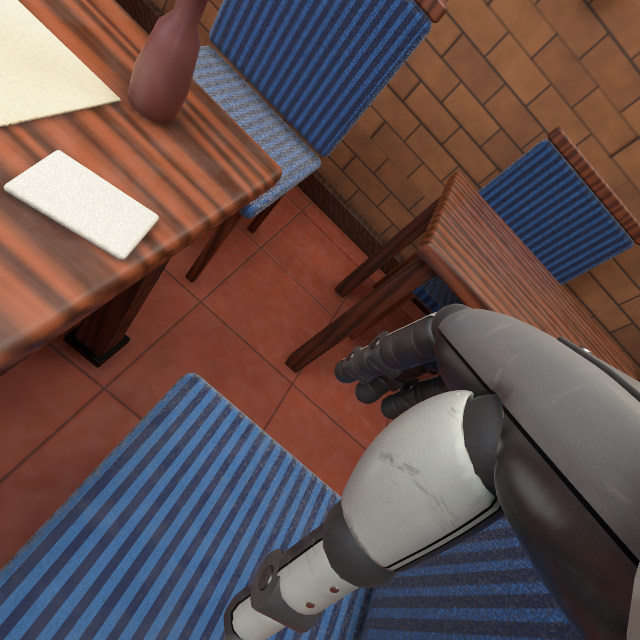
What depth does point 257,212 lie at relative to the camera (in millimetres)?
1154

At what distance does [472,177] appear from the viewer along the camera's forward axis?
6.168 ft

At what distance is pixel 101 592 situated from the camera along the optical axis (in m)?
0.539

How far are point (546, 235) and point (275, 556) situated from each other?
1.910m

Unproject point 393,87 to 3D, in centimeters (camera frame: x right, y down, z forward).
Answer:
(33.0, -104.4, 179.1)

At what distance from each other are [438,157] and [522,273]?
82.2 cm

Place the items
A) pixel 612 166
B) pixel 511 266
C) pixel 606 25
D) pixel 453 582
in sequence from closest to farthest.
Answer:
1. pixel 453 582
2. pixel 511 266
3. pixel 606 25
4. pixel 612 166

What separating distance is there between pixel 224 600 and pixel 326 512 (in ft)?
0.814

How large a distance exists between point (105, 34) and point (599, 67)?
1717mm

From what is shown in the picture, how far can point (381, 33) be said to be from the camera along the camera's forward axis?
118.9 cm

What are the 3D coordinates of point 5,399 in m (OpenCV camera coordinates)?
(-0.751, 0.190, 0.952)

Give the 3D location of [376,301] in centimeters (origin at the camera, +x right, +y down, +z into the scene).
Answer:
(17.0, -5.6, 119.7)

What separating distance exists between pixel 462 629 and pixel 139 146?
0.818 meters

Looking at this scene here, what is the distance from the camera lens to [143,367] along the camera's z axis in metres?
1.188

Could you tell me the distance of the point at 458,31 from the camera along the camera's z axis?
159.5cm

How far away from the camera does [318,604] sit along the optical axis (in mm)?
92

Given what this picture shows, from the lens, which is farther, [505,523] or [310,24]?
[310,24]

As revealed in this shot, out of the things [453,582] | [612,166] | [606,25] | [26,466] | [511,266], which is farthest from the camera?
[612,166]

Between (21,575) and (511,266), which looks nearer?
(21,575)

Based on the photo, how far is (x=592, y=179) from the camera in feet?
4.985

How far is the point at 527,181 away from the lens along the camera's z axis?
160.5 centimetres

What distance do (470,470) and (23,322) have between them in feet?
1.363
